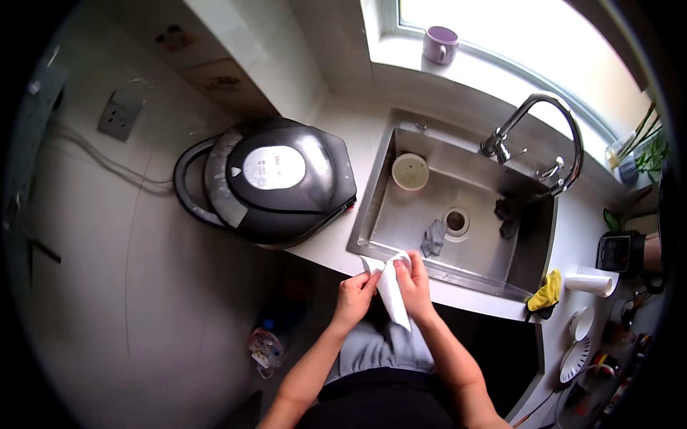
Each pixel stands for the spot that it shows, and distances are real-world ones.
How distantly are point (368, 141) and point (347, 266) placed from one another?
362mm

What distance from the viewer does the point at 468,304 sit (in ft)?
1.558

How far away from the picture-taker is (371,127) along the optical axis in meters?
0.625

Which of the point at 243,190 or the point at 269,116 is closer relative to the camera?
the point at 243,190

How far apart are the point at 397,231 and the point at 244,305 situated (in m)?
0.790

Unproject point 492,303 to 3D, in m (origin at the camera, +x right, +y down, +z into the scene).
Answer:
(0.430, 0.259, 0.465)

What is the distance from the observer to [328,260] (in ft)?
1.892

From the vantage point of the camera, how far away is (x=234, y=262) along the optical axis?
30.16 inches

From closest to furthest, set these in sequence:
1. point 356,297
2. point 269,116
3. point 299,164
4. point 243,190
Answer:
point 356,297, point 243,190, point 299,164, point 269,116

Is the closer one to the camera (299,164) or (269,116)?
(299,164)

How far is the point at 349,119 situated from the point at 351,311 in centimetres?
53.9

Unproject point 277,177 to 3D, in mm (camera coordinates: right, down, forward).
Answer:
(-124, -68, 433)

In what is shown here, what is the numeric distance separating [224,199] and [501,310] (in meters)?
0.753

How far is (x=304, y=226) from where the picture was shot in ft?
1.590

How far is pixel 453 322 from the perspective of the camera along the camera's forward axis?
1568 millimetres

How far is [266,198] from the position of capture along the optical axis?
419 millimetres

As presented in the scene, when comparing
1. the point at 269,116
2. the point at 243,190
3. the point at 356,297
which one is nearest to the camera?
the point at 356,297

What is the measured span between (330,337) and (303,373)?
9.7 cm

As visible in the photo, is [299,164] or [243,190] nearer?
[243,190]

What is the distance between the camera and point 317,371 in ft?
1.084

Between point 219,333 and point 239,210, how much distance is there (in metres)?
0.792

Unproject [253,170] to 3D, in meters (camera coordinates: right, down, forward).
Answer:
(-0.172, -0.082, 0.420)

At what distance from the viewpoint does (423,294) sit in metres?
0.346
